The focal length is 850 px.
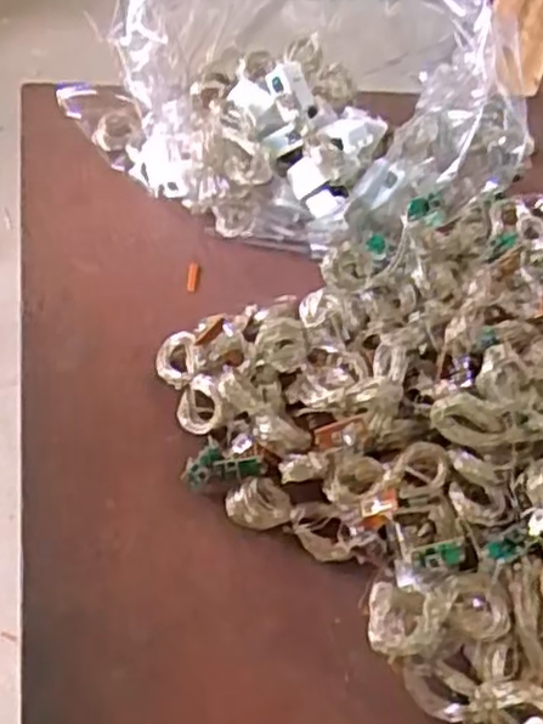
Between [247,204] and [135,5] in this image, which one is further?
[247,204]

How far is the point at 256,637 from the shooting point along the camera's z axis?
0.33 m

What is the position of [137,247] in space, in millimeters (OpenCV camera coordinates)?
(-75, -65, 476)

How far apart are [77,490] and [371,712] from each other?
0.15 m

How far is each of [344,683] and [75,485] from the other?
137mm

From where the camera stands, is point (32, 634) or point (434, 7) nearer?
point (32, 634)

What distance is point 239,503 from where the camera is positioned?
362mm

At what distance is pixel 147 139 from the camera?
507 mm

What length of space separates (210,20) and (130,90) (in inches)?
2.57

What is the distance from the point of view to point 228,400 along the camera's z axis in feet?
1.26

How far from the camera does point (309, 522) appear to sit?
0.36 metres

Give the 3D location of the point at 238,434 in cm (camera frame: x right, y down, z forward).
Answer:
(-1.5, 3.2, 37.9)

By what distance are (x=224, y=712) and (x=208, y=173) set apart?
278 mm

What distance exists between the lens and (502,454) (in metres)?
0.36

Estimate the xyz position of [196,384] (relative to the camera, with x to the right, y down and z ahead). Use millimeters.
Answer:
(-35, 10, 393)

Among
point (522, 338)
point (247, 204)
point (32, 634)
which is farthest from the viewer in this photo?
point (247, 204)

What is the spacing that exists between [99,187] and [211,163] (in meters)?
0.08

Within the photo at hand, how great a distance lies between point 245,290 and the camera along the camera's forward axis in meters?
0.46

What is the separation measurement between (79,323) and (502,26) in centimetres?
26.0

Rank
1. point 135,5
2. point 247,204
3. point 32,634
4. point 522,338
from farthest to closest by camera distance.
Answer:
1. point 247,204
2. point 135,5
3. point 522,338
4. point 32,634

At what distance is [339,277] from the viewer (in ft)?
1.40

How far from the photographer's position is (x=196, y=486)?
0.37 metres

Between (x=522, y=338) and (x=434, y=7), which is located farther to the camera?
(x=434, y=7)
